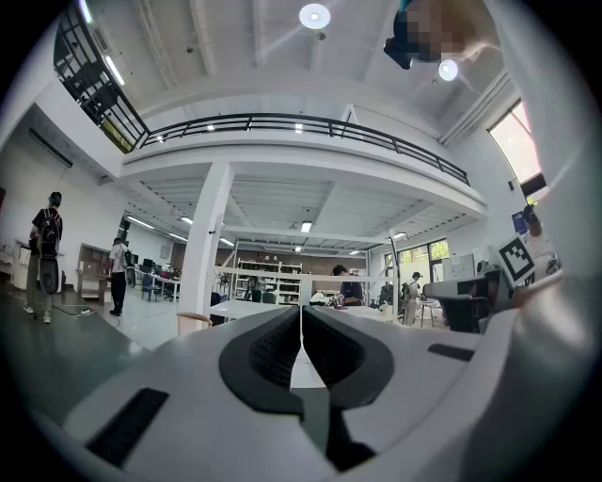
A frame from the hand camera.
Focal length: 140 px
<question>For the spot at pixel [260, 217] and the spot at pixel [198, 205], how much farther from the camera is the first? Report lengths in m. Use a full sentence.</question>
<answer>From the viewpoint, the spot at pixel [260, 217] is farther than the spot at pixel [198, 205] by approximately 2.35 m.</answer>
<question>how far is it the spot at pixel [198, 205] to the spot at pixel [249, 264]
Report lengths in m. Use a full sentence.</question>
<answer>The segment joining the spot at pixel [198, 205] and the spot at pixel [249, 264] has a length of 4.49 m.</answer>
<question>Find which of the spot at pixel [249, 264] and the spot at pixel [255, 158] lies farther from the camera. Use a full sentence.</question>
<answer>Comparing the spot at pixel [249, 264] with the spot at pixel [255, 158], the object at greater depth is the spot at pixel [249, 264].</answer>
<question>depth of the spot at pixel [336, 174]
Report lengths in m. Use a full sentence.</question>
<answer>The depth of the spot at pixel [336, 174] is 1.59 m.</answer>
<question>Please report the distance between the lens and the spot at pixel [293, 145]. Report lengths in m. Use a full sentence.</question>
<answer>The depth of the spot at pixel [293, 145] is 1.52 m.</answer>
<question>Taking 0.8 m as the threshold, is the spot at pixel [387, 279] beyond it from the camera? (yes/no)</question>
<answer>yes</answer>
